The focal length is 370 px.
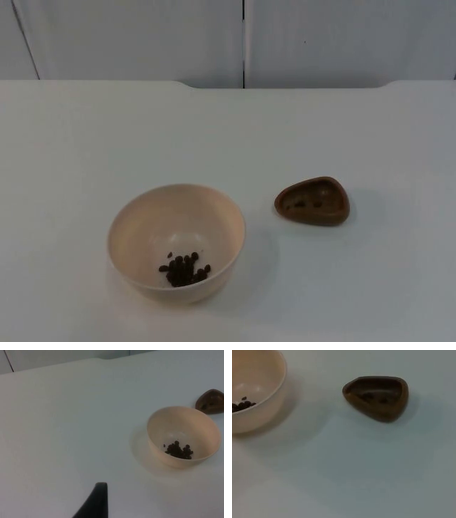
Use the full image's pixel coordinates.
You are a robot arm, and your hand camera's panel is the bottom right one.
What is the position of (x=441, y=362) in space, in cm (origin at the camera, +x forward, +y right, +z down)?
(57.2, 15.1, -11.1)

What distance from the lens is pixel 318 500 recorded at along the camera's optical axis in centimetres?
43.5

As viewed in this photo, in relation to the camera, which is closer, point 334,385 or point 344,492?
point 344,492

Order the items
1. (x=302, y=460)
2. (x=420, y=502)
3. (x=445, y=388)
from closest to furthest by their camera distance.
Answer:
(x=420, y=502) < (x=302, y=460) < (x=445, y=388)

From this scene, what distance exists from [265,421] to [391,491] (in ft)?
0.621

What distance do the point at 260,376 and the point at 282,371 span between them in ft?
0.224

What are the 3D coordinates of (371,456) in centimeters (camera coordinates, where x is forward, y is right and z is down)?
(47.0, 3.5, 2.9)

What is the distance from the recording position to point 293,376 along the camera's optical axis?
1.920 ft

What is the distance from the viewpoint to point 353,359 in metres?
0.598

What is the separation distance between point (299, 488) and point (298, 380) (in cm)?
19.6

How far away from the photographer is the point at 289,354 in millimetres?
620

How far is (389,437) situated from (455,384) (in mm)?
139

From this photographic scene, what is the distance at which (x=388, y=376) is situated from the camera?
0.527 metres

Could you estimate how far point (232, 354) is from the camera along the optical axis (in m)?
0.551

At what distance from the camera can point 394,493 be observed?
1.409ft

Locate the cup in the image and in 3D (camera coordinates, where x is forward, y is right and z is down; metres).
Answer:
(377, 397), at (0.519, 0.047, -0.051)

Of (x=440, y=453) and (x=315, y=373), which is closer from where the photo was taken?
(x=440, y=453)

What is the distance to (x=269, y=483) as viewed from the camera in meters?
0.460
